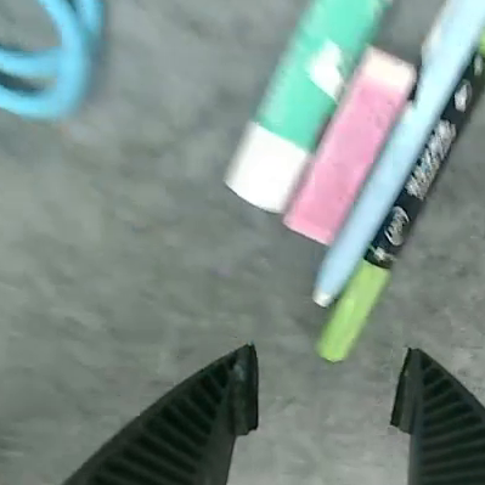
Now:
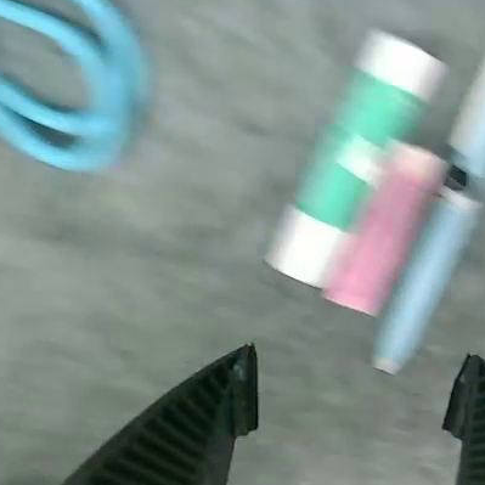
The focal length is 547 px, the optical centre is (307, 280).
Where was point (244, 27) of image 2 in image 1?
out of view
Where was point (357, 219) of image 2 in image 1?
[317, 135]
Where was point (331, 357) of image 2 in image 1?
[290, 296]
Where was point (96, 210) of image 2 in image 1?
[35, 119]
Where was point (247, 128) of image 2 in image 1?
[199, 31]
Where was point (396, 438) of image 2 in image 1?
[360, 387]
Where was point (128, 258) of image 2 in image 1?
[69, 174]
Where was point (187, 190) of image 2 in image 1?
[134, 99]
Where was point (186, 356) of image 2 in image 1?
[134, 287]
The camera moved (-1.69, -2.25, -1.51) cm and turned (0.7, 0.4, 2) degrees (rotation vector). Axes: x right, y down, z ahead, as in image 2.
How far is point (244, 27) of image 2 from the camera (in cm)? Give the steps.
Match in image 1: out of view, so can't triangulate
Depth by eye ~ 17.8 cm
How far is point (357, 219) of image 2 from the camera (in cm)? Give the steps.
Match in image 1: (317, 135)
Lens distortion: small
Without the rotation = (317, 135) rotated by (-0.7, -0.4, -2) degrees = (308, 142)
Parallax in y = 142 - 219 = -77 px
Pixels from centre = 142 - 280 = -138 px
Depth = (focal length * move down - pixels from centre * move ahead) / parallax = (547 * (-2.25) - (-138) * (-1.51)) / (-77) = (-1230.75 - 208.38) / (-77) = -1439.13 / (-77) = 18.7 cm
